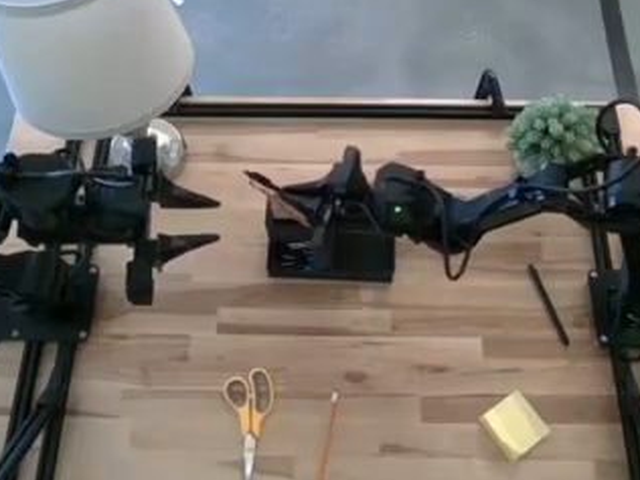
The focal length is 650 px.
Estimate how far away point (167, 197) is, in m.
0.75
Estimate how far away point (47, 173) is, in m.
0.63
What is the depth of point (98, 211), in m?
0.70
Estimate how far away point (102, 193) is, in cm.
69.7
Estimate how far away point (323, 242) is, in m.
0.89
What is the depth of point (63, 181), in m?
0.63
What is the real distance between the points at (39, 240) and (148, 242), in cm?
11.6
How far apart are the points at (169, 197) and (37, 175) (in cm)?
15.6
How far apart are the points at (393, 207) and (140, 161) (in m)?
0.32
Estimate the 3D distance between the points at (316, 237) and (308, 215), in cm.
8.0
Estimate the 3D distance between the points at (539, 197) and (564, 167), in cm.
4.7
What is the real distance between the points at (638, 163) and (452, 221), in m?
0.24
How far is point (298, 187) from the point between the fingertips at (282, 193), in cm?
2.8
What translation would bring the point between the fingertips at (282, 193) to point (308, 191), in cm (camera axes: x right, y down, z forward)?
4.0, -0.3, -1.0
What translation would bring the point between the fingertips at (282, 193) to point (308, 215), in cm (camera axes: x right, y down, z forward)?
4.0, 3.4, -1.2
